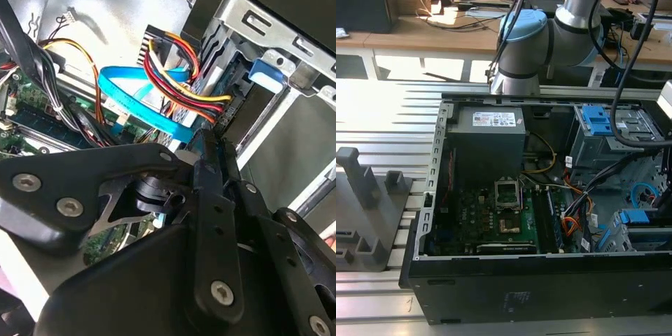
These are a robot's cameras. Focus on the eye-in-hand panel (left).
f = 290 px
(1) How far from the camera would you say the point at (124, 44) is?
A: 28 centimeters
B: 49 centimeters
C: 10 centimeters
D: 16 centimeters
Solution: A: 28 centimeters
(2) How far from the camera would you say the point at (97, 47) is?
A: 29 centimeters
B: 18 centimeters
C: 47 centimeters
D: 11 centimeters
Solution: A: 29 centimeters
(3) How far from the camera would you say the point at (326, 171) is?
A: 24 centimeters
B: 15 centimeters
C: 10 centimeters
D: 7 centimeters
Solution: B: 15 centimeters
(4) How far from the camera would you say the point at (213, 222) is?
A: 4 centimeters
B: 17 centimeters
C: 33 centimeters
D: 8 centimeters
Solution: D: 8 centimeters
